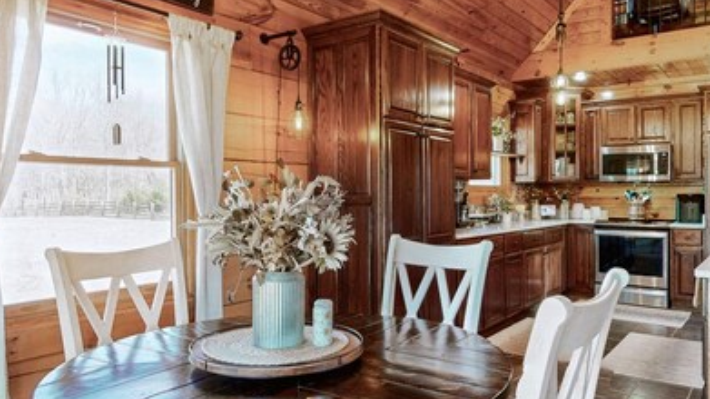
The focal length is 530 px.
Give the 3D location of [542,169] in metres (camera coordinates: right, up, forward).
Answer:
(2.33, 0.37, 6.38)

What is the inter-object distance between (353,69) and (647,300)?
4.20 meters

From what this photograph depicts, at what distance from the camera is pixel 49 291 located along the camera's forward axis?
263 cm

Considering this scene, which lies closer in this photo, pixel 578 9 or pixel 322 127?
pixel 322 127

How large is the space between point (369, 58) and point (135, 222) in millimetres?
1637

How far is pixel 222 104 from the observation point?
3.07m

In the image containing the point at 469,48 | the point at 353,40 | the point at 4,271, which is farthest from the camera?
the point at 469,48

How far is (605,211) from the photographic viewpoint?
6.36m

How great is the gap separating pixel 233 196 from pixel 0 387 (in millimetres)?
1462

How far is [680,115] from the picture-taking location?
563cm

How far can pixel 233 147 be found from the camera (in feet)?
10.7

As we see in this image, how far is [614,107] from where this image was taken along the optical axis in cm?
606

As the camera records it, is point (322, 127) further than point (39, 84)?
Yes

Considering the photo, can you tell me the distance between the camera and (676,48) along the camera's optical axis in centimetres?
501

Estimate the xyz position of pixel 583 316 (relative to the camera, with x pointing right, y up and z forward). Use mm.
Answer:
(436, -222, 973)

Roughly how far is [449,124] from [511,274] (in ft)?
5.37

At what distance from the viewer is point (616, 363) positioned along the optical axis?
12.3ft

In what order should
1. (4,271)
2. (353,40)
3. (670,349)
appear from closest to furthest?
(4,271)
(353,40)
(670,349)

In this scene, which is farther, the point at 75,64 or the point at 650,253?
the point at 650,253

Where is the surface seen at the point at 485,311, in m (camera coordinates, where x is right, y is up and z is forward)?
(1.10, -0.93, 4.36)

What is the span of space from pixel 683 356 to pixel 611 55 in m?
3.17

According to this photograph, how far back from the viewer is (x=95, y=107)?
279 centimetres

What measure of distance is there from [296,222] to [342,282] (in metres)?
2.04
